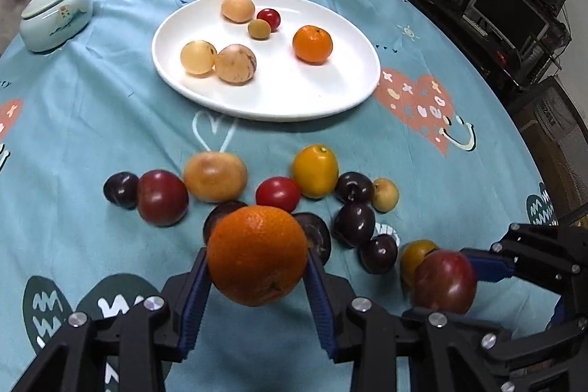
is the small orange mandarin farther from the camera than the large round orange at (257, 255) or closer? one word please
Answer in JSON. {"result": "farther"}
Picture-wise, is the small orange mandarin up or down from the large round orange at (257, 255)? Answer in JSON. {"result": "up"}
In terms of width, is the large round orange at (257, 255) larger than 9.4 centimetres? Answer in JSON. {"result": false}
